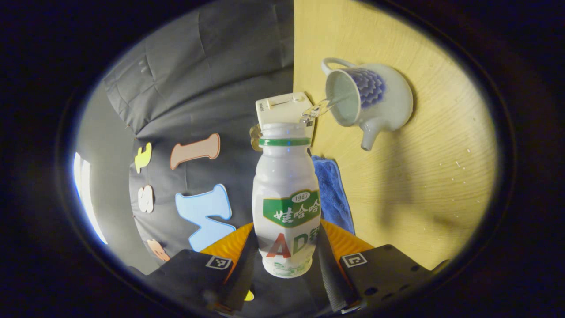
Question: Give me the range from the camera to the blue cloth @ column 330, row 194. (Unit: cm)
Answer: Around 37.3 centimetres.

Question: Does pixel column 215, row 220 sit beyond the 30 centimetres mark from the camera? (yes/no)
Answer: Yes

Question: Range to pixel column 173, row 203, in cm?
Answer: Close to 51.2 centimetres.

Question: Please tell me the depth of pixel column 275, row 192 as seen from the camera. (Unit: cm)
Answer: It's about 9.0 centimetres away.

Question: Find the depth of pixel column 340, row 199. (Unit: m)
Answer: 0.341 metres or so.

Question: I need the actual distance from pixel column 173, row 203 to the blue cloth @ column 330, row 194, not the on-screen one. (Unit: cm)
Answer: About 71.4 centimetres apart.

